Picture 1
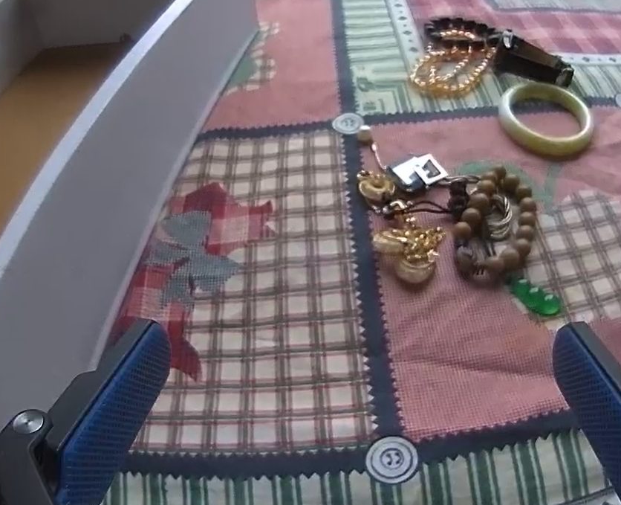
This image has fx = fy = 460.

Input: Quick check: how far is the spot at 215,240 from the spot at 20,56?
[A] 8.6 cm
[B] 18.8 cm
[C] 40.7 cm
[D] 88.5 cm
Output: [C] 40.7 cm
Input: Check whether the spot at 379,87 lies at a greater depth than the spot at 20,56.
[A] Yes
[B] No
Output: [B] No
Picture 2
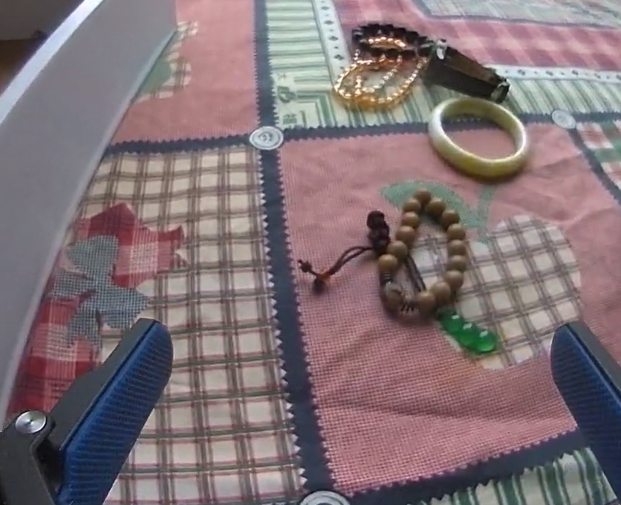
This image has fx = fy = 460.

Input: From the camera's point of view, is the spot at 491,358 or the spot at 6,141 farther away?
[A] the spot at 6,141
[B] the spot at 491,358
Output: [B] the spot at 491,358
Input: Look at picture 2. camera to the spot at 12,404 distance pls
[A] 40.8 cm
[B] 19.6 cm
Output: [B] 19.6 cm
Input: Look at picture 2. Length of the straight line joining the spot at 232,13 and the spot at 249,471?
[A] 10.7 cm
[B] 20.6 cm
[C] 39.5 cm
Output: [C] 39.5 cm
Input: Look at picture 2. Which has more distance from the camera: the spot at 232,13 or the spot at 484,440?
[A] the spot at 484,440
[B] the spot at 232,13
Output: [B] the spot at 232,13
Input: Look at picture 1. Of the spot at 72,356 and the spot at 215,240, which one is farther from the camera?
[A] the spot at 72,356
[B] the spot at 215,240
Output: [B] the spot at 215,240
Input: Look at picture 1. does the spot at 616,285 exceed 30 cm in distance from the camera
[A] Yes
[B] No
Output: [B] No
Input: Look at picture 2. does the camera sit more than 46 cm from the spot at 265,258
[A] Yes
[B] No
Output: [B] No
